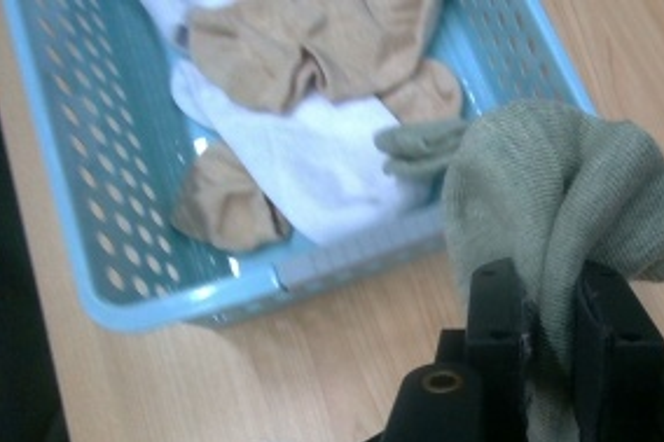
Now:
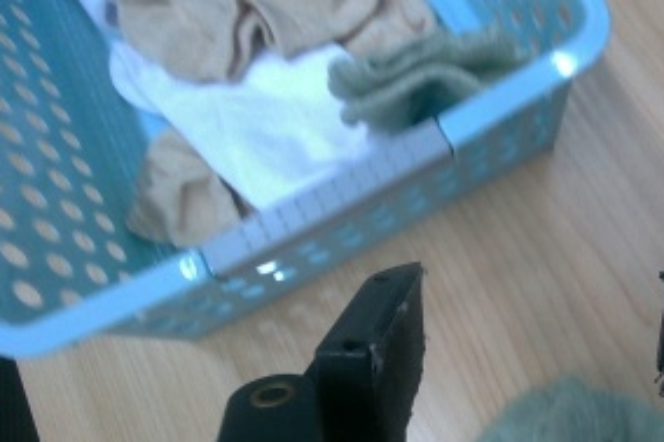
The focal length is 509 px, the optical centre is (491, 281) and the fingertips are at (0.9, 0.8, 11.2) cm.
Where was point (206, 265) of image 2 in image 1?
[278, 278]
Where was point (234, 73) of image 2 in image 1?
[287, 108]
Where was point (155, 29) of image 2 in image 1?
[222, 57]
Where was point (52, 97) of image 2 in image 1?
[121, 100]
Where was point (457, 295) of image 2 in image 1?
[448, 321]
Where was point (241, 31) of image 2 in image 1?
[300, 75]
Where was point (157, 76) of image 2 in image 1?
[216, 96]
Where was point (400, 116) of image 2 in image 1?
[436, 178]
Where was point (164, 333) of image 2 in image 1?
[203, 322]
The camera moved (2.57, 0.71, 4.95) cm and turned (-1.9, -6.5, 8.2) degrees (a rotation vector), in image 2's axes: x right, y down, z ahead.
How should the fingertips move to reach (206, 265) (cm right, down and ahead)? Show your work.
In image 1: (278, 278)
Lens distortion: small
Without the rotation = (278, 278) rotated by (1.9, 6.5, -8.2) degrees = (343, 287)
Disparity in x = 343 − 206 = 137 px
Pixels from centre = 343 − 491 = -148 px
Depth = (focal length × move right − pixels from centre × move ahead) ÷ disparity = (509 × 2.57 − (-148) × 4.95) ÷ 137 = (1308.13 − (-732.6)) ÷ 137 = 2040.73 ÷ 137 = 14.9 cm
Right of the camera = (x − centre x) × depth ÷ focal length = (206 − 491) × 14.9 ÷ 509 = -8.3 cm
Down from the camera = (y − centre y) × depth ÷ focal length = (265 − 281) × 14.9 ÷ 509 = -0.5 cm
From the fingertips = (right, down, depth) − fingertips = (-8.3, -0.5, 14.9) − (0.9, 0.8, 11.2) = (-9.2, -1.3, 3.7) cm
Would closing now pinch that exact spot? no
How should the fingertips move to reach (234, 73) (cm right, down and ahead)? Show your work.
In image 1: (287, 108)
Lens distortion: small
Without the rotation = (287, 108) rotated by (1.9, 6.5, -8.2) degrees = (327, 122)
Disparity in x = 327 − 234 = 93 px
Pixels from centre = 327 − 491 = -164 px
Depth = (focal length × move right − pixels from centre × move ahead) ÷ disparity = (509 × 2.57 − (-164) × 4.95) ÷ 93 = (1308.13 − (-811.8)) ÷ 93 = 2119.93 ÷ 93 = 22.8 cm
Right of the camera = (x − centre x) × depth ÷ focal length = (234 − 491) × 22.8 ÷ 509 = -11.5 cm
Down from the camera = (y − centre y) × depth ÷ focal length = (73 − 281) × 22.8 ÷ 509 = -9.3 cm
From the fingertips = (right, down, depth) − fingertips = (-11.5, -9.3, 22.8) − (0.9, 0.8, 11.2) = (-12.4, -10.1, 11.6) cm
Would closing now pinch that exact spot? no
